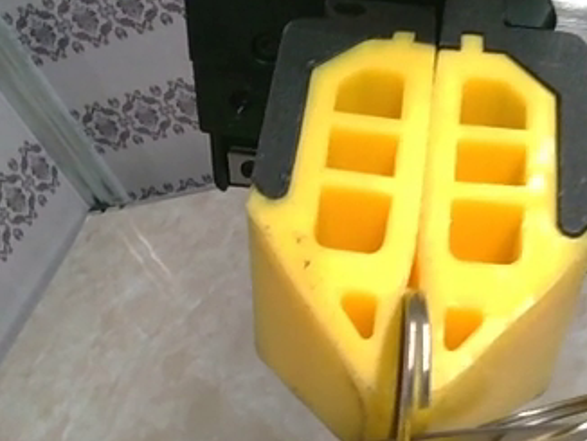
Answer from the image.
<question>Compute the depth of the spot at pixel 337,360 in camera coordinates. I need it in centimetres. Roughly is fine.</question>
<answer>9 centimetres</answer>
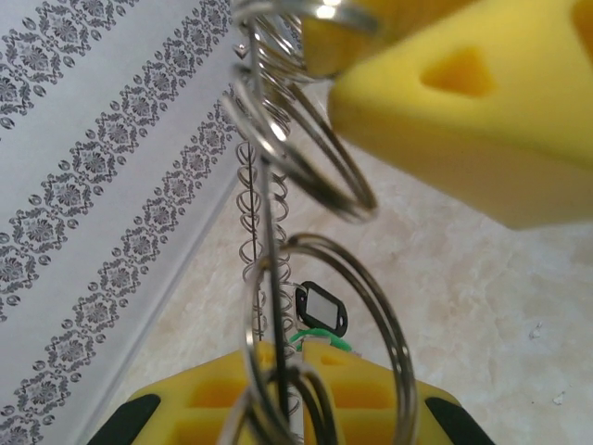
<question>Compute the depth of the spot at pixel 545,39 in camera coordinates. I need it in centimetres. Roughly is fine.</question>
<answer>3 centimetres</answer>
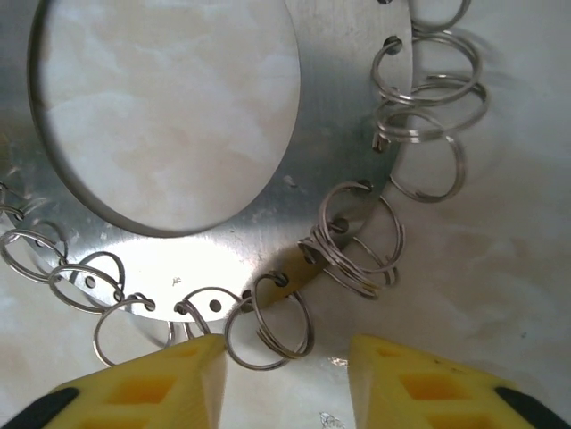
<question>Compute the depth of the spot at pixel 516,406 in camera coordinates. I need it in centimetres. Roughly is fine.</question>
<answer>6 centimetres</answer>
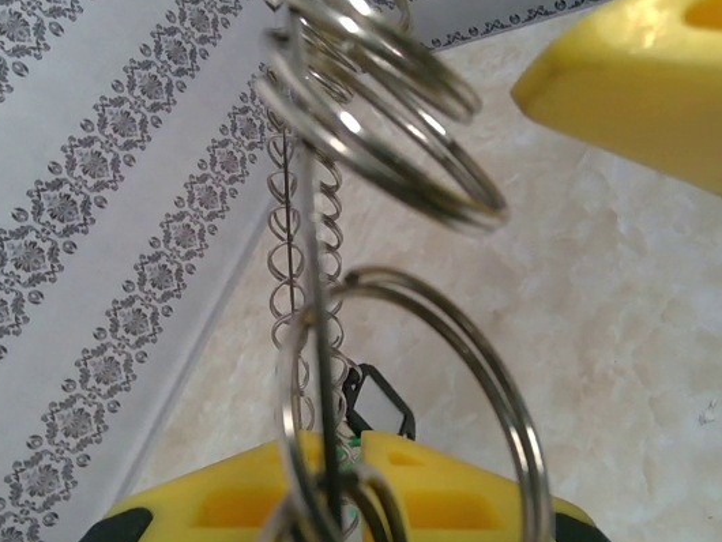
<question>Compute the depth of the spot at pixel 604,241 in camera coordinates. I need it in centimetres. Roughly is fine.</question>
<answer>41 centimetres</answer>
